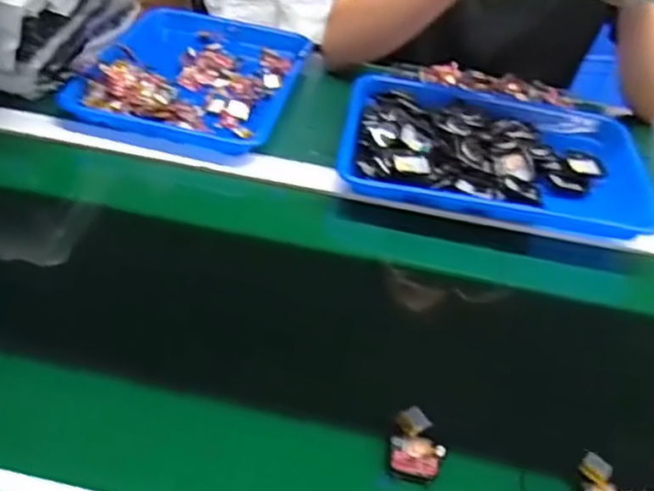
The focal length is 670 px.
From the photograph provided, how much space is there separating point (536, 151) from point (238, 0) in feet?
2.75

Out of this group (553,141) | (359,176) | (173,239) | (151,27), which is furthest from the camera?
(173,239)

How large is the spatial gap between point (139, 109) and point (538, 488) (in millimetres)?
558

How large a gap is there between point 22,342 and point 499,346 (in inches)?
38.45

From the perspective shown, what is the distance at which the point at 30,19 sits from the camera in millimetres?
694

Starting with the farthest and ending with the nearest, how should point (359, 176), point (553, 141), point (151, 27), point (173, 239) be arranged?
point (173, 239), point (151, 27), point (553, 141), point (359, 176)

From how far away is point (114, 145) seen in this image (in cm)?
73.1

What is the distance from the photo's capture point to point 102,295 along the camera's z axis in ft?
3.40

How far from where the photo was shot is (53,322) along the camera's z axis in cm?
100.7

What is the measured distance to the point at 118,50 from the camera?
0.84m

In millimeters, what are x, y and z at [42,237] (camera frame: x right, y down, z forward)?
(-376, -12, 850)

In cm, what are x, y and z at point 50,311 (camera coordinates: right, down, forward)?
(-43.3, 10.3, 100.1)

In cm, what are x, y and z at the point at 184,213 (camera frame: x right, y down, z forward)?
(-17.2, -3.8, 79.4)

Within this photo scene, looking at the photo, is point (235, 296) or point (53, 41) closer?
point (53, 41)

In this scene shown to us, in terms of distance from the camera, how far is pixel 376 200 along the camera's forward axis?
29.07 inches

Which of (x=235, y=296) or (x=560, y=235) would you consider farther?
(x=235, y=296)

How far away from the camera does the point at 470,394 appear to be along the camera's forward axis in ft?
4.87

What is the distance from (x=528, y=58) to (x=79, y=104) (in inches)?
24.90

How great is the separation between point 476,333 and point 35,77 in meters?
1.04

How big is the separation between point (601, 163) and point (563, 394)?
86.2 cm

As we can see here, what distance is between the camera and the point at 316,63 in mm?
964

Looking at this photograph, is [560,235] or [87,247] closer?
[560,235]

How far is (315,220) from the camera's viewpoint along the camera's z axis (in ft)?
2.53
